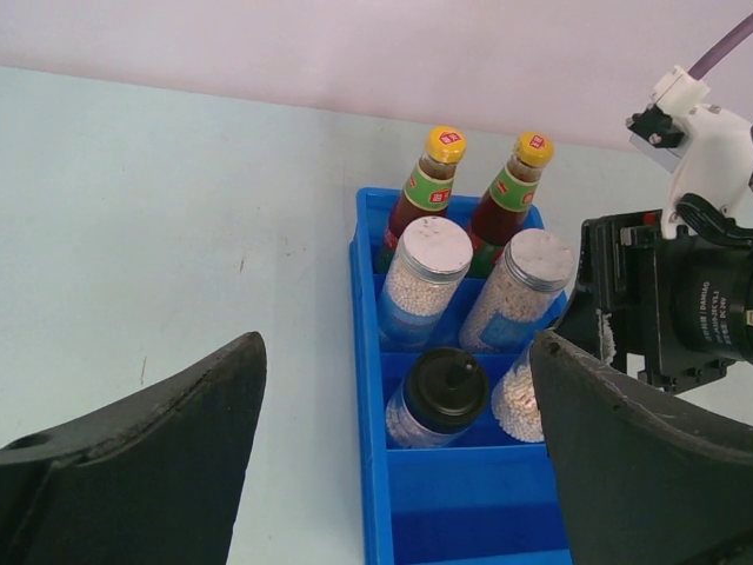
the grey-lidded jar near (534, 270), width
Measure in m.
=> 0.057 metres
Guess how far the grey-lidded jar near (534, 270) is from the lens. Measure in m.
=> 0.403 metres
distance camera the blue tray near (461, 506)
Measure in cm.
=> 43.5 centimetres
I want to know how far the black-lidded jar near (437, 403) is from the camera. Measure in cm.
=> 36.4 centimetres
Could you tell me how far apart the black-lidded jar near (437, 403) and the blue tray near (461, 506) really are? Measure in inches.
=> 5.1 inches
